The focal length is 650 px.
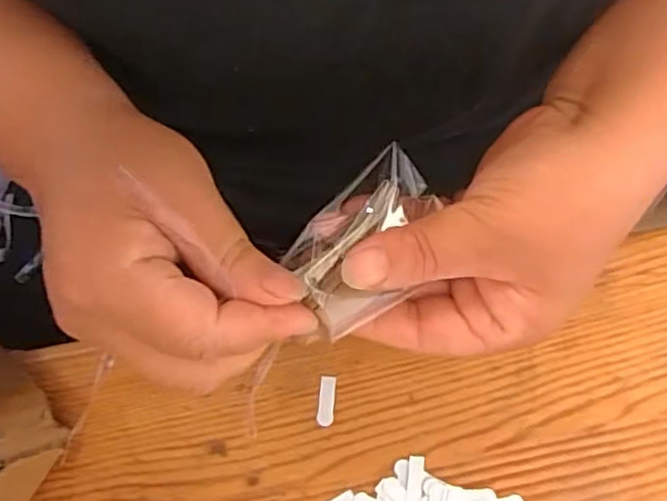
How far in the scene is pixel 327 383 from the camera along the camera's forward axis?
321mm

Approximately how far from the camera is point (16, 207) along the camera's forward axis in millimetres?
411

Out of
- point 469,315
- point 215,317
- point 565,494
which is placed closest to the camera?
point 215,317

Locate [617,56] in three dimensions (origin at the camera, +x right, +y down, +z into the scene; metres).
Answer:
(0.105, -0.072, 0.234)

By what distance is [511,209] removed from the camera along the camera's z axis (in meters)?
0.22

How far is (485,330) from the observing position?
24.1cm

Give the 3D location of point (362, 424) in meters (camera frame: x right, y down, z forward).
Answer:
(0.014, 0.082, 0.318)

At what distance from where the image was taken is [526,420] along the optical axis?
12.35 inches

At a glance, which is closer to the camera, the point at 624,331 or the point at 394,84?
the point at 394,84

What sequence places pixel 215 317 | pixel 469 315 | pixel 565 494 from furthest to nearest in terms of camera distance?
pixel 565 494 → pixel 469 315 → pixel 215 317

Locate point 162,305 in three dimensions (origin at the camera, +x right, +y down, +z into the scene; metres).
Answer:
(-0.053, 0.017, 0.204)

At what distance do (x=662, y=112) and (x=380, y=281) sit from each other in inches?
4.46

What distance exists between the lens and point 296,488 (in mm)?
316

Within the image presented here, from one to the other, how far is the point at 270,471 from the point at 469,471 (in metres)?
0.09

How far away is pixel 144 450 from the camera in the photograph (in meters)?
0.32

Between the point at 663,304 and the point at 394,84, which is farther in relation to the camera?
the point at 663,304

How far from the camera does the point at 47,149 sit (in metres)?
0.23

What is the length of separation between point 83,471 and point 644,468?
0.26m

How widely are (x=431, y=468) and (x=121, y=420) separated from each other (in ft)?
0.49

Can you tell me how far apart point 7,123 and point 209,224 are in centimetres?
9.7

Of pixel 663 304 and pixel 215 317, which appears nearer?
pixel 215 317

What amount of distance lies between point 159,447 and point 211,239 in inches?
5.77

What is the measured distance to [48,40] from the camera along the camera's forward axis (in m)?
0.25
